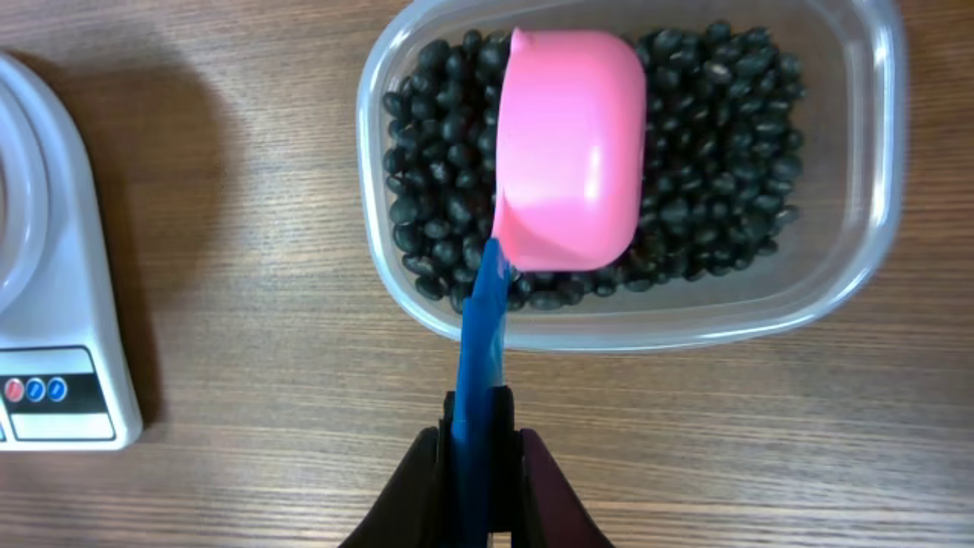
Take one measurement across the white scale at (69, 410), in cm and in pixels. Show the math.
Physical size ~ 17.7 cm
Opposite edges: (70, 119), (70, 449)
Size in pixels = 449 - 119 = 330 px
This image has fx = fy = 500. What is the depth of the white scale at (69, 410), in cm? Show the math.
Depth = focal length * physical size / size in pixels = 500 * 17.7 / 330 = 26.8 cm
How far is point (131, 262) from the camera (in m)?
0.266
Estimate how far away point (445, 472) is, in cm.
8.0
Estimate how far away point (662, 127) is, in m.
0.182
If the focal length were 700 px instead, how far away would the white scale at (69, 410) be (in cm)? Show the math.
Depth = focal length * physical size / size in pixels = 700 * 17.7 / 330 = 37.5 cm
